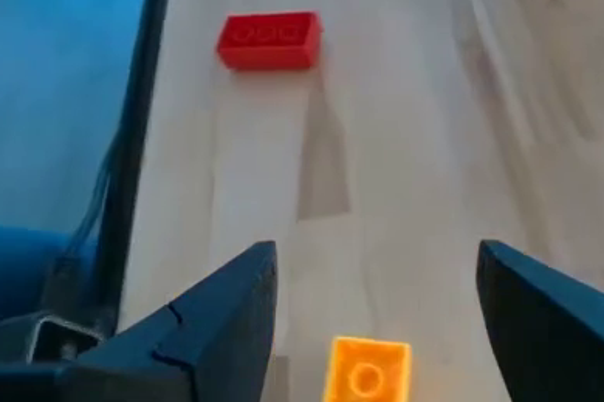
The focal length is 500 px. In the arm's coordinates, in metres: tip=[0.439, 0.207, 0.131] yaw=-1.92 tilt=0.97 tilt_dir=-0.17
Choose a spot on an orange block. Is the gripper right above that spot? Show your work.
Orange block: pixel (364, 401)
Spot straight below the gripper: (438, 383)
Error right in the picture: about -0.029 m
Error up in the picture: about -0.008 m
Picture right, in the arm's axes = (cos(yaw), sin(yaw)) = (cos(-1.92), sin(-1.92)) = (-0.342, -0.940)
Picture up, in the arm's axes = (-sin(yaw), cos(yaw)) = (0.940, -0.342)
Move = error right * picture right + error up * picture up = -0.029 * (-0.342, -0.940) + (-0.008) * (0.940, -0.342) = (0.002, 0.030) m
New position = tip + move = (0.439, 0.207) + (0.002, 0.030) = (0.441, 0.237) m
Distance to move = sqrt(0.002^2 + 0.030^2) = 0.030 m
Lined up (within 0.02 m)? 0.030 >= 0.02, so no
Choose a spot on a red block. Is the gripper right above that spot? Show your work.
Red block: pixel (268, 42)
Spot straight below the gripper: (438, 383)
Error right in the picture: about -0.082 m
Error up in the picture: about 0.207 m
Picture right, in the arm's axes = (cos(yaw), sin(yaw)) = (cos(-1.92), sin(-1.92)) = (-0.342, -0.940)
Picture up, in the arm's axes = (-sin(yaw), cos(yaw)) = (0.940, -0.342)
Move = error right * picture right + error up * picture up = -0.082 * (-0.342, -0.940) + 0.207 * (0.940, -0.342) = (0.223, 0.006) m
New position = tip + move = (0.439, 0.207) + (0.223, 0.006) = (0.662, 0.213) m
Distance to move = sqrt(0.223^2 + 0.006^2) = 0.223 m
Lined up (within 0.02 m)? 0.223 >= 0.02, so no
